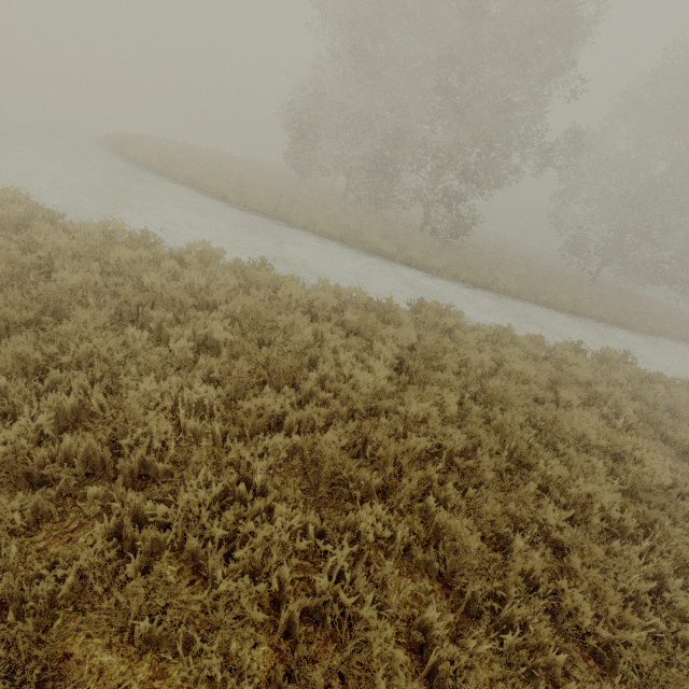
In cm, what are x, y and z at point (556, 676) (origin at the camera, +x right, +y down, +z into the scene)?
(184, 288, 299)

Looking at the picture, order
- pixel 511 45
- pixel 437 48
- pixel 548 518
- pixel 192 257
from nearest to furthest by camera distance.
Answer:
pixel 548 518
pixel 192 257
pixel 511 45
pixel 437 48

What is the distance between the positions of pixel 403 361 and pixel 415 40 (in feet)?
71.7

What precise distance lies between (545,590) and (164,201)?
15.5 m

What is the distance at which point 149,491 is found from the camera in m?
3.31

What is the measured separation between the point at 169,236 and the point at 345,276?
18.0 feet

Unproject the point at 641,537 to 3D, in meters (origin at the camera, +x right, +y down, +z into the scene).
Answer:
(3.82, 2.49, 4.44)

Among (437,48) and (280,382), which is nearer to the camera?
(280,382)

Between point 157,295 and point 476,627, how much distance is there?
243 inches

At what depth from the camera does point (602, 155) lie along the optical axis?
28141 mm

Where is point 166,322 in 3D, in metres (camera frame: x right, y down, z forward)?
(-2.66, -0.33, 5.14)

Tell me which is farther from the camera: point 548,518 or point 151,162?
point 151,162

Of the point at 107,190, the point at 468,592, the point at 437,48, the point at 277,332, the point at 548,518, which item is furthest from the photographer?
the point at 437,48

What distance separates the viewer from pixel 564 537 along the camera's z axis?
3918 mm

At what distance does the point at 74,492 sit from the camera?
310cm

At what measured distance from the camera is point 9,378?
374 cm

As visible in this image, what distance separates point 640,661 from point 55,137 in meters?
26.3

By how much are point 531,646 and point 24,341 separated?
5770 mm

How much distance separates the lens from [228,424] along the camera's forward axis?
4.34 m

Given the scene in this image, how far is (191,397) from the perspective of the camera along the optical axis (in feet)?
13.7

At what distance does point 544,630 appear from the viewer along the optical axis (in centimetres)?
285

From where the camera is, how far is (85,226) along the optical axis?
704 centimetres

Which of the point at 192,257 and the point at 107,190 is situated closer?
the point at 192,257
